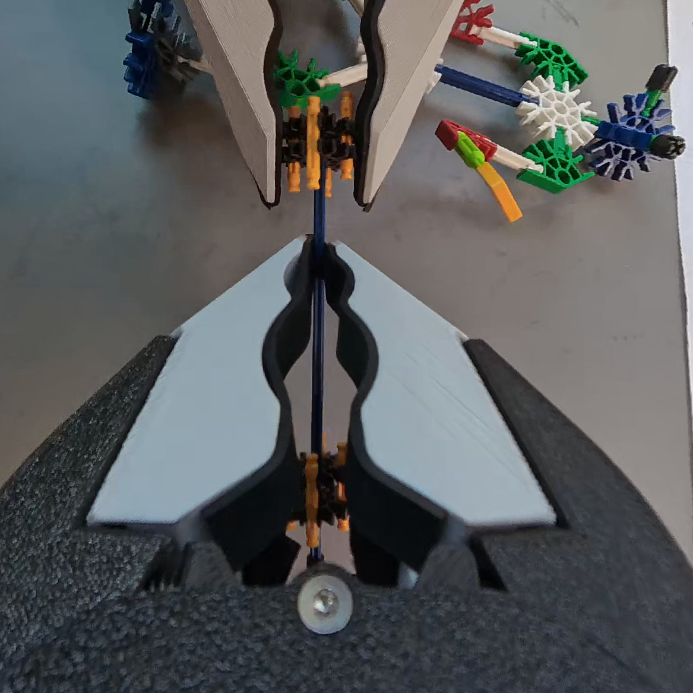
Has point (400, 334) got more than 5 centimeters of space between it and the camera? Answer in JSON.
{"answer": true}
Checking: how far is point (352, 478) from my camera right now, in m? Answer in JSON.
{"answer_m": 0.083}
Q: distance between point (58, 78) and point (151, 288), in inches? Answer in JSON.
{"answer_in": 3.4}
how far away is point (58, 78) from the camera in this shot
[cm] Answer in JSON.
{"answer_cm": 16.3}
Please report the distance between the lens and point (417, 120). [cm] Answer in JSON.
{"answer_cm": 20.6}
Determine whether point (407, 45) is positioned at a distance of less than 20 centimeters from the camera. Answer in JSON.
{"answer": true}
